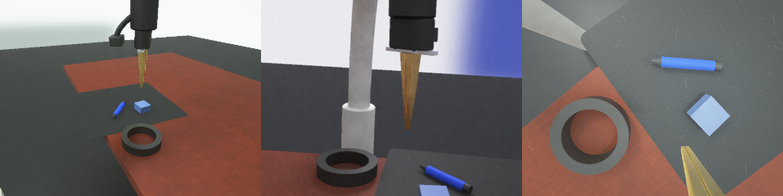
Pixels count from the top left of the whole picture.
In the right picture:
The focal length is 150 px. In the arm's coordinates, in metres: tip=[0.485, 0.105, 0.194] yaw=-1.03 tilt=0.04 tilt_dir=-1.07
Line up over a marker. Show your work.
Marker: at (688, 63)
Spot straight below the gripper: (668, 114)
Error right in the picture ≈ 0.027 m
Error up in the picture ≈ 0.078 m
Picture right, in the arm's axes = (cos(yaw), sin(yaw)) = (cos(-1.03), sin(-1.03)) = (0.515, -0.857)
Picture up, in the arm's axes = (-sin(yaw), cos(yaw)) = (0.857, 0.515)
Move = error right · picture right + error up · picture up = 0.027 · (0.515, -0.857) + 0.078 · (0.857, 0.515) = (0.081, 0.017) m
New position = tip + move = (0.485, 0.105) + (0.081, 0.017) = (0.566, 0.122) m
Distance to move = √(0.081² + 0.017²) = 0.083 m
Lined up already (within 0.02 m)? 0.083 ≥ 0.02, so no
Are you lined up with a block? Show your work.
Block: at (708, 114)
Spot straight below the gripper: (668, 114)
Error right in the picture ≈ 0.054 m
Error up in the picture ≈ 0.005 m
Picture right, in the arm's axes = (cos(yaw), sin(yaw)) = (cos(-1.03), sin(-1.03)) = (0.515, -0.857)
Picture up, in the arm's axes = (-sin(yaw), cos(yaw)) = (0.857, 0.515)
Move = error right · picture right + error up · picture up = 0.054 · (0.515, -0.857) + 0.005 · (0.857, 0.515) = (0.032, -0.044) m
New position = tip + move = (0.485, 0.105) + (0.032, -0.044) = (0.517, 0.061) m
Distance to move = √(0.032² + (-0.044)²) = 0.054 m
Lined up (within 0.02 m)? 0.054 ≥ 0.02, so no
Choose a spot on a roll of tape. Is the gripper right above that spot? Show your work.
Roll of tape: at (573, 153)
Spot straight below the gripper: (668, 114)
Error right in the picture ≈ -0.139 m
Error up in the picture ≈ -0.047 m
Picture right, in the arm's axes = (cos(yaw), sin(yaw)) = (cos(-1.03), sin(-1.03)) = (0.515, -0.857)
Picture up, in the arm's axes = (-sin(yaw), cos(yaw)) = (0.857, 0.515)
Move = error right · picture right + error up · picture up = -0.139 · (0.515, -0.857) + (-0.047) · (0.857, 0.515) = (-0.112, 0.095) m
New position = tip + move = (0.485, 0.105) + (-0.112, 0.095) = (0.373, 0.200) m
Distance to move = √((-0.112)² + 0.095²) = 0.147 m
Lined up (within 0.02 m)? 0.147 ≥ 0.02, so no
